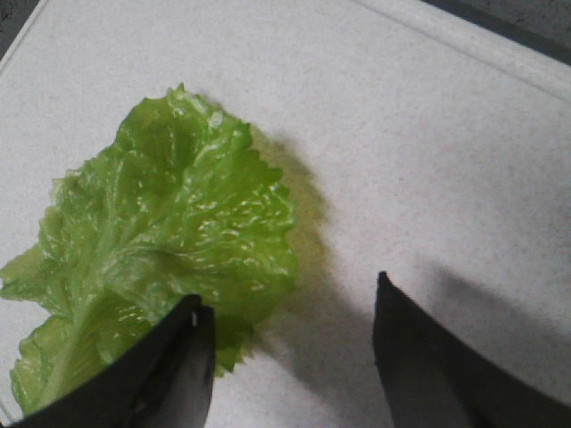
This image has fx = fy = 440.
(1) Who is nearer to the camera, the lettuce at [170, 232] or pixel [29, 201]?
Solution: The lettuce at [170, 232]
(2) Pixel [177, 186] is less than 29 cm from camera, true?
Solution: Yes
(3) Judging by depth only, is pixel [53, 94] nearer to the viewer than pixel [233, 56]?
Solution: No
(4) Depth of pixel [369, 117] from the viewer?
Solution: About 15.7 cm
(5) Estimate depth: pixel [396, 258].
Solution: About 14.5 cm
